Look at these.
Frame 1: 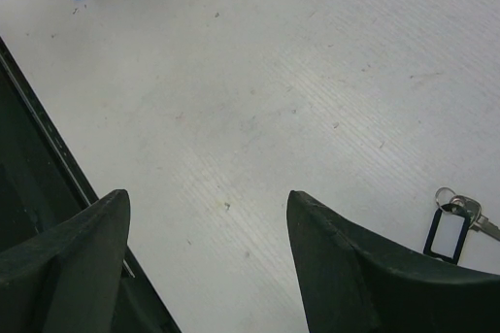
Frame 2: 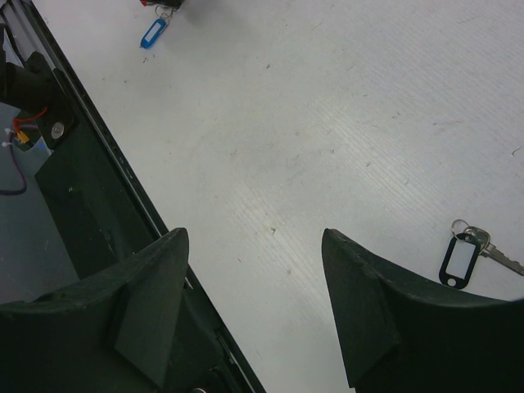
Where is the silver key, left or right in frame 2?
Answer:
Right.
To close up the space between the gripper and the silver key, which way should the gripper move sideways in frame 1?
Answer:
Right.
